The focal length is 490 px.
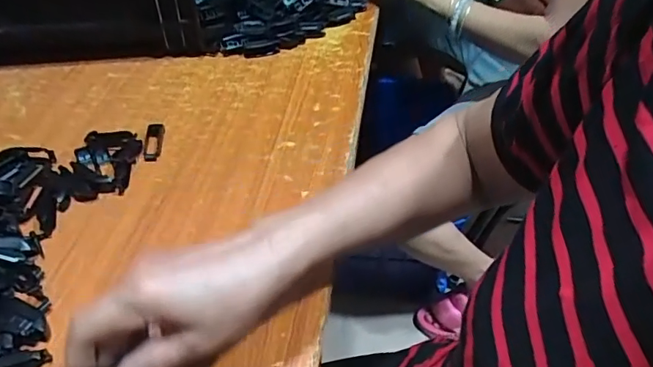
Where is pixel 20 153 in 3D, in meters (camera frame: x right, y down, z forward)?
(-0.315, -0.031, 0.503)

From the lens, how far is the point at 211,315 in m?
0.290

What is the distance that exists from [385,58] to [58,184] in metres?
0.761

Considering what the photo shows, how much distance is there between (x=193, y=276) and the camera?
0.291 meters

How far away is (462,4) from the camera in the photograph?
0.697 metres

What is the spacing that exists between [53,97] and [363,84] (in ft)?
1.242

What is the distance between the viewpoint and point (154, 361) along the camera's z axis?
0.291 metres

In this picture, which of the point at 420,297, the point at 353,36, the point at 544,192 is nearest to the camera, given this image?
the point at 544,192

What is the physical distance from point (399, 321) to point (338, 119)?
24.26 inches

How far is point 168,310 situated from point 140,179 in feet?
0.811

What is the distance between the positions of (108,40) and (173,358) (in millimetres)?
486

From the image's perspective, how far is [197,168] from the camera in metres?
0.512

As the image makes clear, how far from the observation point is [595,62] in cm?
26.5

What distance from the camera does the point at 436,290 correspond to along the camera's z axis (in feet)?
3.525

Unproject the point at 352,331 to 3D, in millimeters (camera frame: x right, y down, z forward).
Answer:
(55, 313, 1024)

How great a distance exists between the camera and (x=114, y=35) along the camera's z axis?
2.062 ft

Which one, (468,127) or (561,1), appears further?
(561,1)

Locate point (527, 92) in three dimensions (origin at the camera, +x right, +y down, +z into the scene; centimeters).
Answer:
(12.7, -5.7, 31.7)

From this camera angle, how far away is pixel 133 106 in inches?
22.88

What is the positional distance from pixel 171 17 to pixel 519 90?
1.493 feet

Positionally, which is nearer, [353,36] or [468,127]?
[468,127]

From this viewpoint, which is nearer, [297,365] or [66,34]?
[297,365]

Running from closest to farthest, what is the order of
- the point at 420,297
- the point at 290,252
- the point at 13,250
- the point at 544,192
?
1. the point at 544,192
2. the point at 290,252
3. the point at 13,250
4. the point at 420,297
